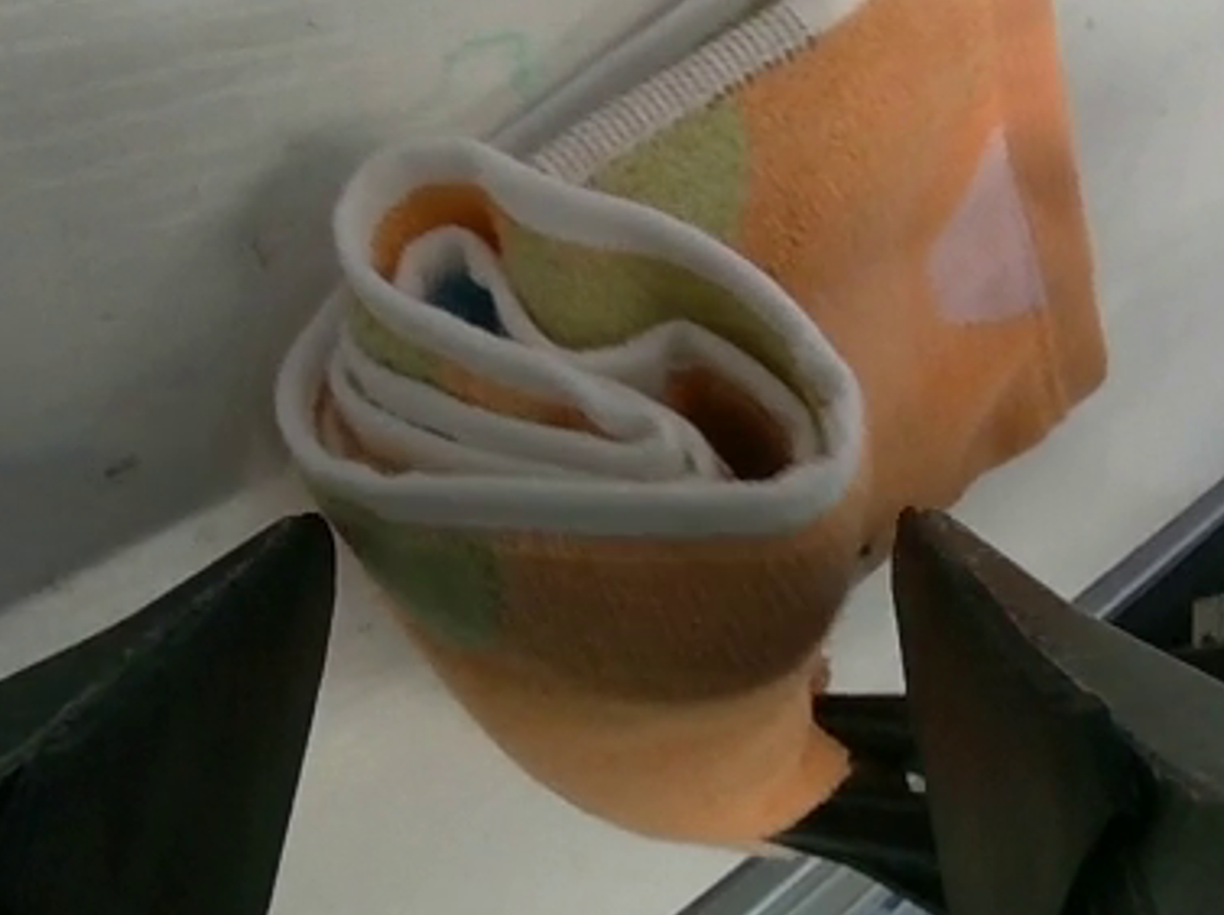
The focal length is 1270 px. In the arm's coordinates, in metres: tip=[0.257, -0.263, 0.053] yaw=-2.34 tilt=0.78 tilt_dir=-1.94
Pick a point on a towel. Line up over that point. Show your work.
Towel: pixel (624, 390)
Spot straight below the gripper: (616, 530)
Offset right in the picture ≈ 0.000 m
Offset up in the picture ≈ 0.020 m
Picture right, in the arm's axes = (cos(yaw), sin(yaw)) = (cos(-2.34), sin(-2.34)) = (-0.696, -0.718)
Picture up, in the arm's axes = (-sin(yaw), cos(yaw)) = (0.718, -0.696)
Move = offset right × picture right + offset up × picture up = 0.000 × (-0.696, -0.718) + 0.020 × (0.718, -0.696) = (0.014, -0.014) m
New position = tip + move = (0.257, -0.263) + (0.014, -0.014) = (0.271, -0.277) m
Length of the move = √(0.014² + (-0.014)²) = 0.01980 m
Lined up before moving (within 0.02 m)? 0.01980 < 0.02, so yes
